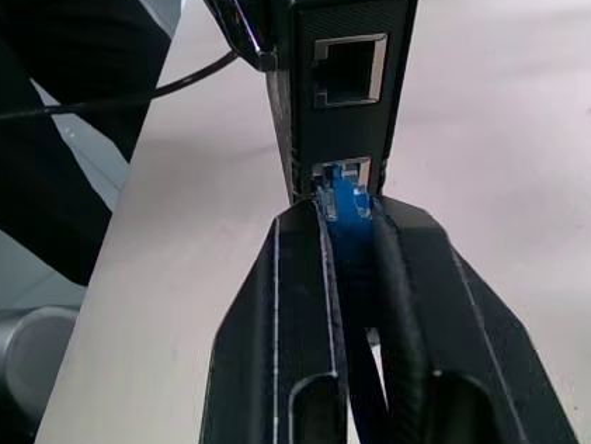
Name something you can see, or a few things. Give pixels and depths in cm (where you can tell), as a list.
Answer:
- box (331, 9): 7.7 cm
- blue cable (346, 200)

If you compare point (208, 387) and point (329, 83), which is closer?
point (208, 387)

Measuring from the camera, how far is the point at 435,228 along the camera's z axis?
0.253ft

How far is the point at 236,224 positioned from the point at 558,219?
0.447 ft

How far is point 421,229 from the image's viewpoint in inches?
3.02

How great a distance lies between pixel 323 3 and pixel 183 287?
18.8cm

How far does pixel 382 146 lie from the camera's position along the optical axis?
10.2 cm

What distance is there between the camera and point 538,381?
0.203 ft

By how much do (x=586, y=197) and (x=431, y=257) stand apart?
0.17 meters

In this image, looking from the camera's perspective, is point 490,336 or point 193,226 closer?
point 490,336

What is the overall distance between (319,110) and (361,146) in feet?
0.04

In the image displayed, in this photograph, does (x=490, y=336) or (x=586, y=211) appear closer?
(x=490, y=336)

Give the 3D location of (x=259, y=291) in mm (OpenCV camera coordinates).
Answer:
(-5, 9, 70)

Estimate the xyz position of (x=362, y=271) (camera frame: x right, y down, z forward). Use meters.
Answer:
(0.010, 0.007, 0.084)

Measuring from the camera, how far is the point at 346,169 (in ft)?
0.34

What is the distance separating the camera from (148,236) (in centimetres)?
27.3

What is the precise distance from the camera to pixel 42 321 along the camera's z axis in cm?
41.2

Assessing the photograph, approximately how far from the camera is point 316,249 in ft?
0.24
